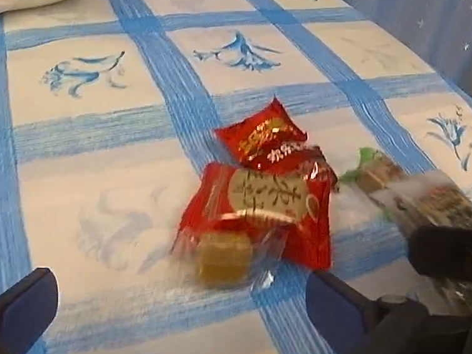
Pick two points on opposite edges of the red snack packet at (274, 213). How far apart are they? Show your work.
Physical size ≈ 6.2 cm
Edges: (196, 193), (329, 227)
Size in the image = √((329 − 196)² + (227 − 193)²) = 137 px
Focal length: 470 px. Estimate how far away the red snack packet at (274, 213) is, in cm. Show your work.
Depth = focal length × physical size / size in the image = 470 × 6.2 / 137 = 21.3 cm
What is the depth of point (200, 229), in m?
0.194
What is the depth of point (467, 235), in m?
0.137
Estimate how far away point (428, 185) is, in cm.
17.5
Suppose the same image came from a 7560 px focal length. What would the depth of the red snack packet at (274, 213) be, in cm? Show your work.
Depth = focal length × physical size / size in the image = 7560 × 6.2 / 137 = 342.1 cm
